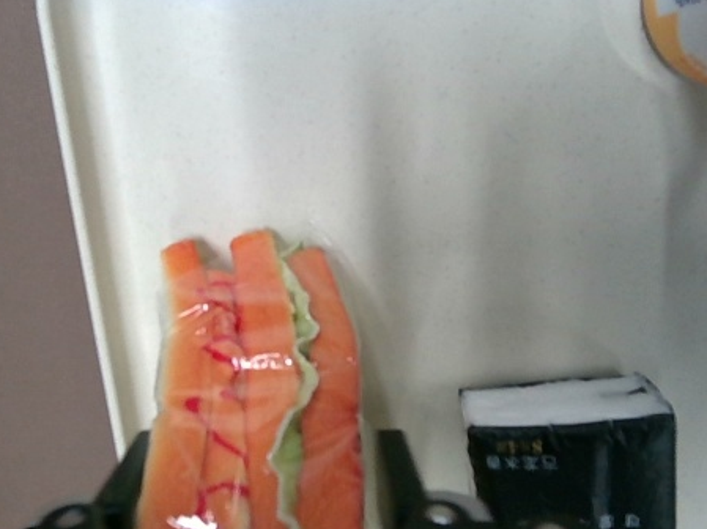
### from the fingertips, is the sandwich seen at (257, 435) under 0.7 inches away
No.

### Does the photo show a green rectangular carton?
No.

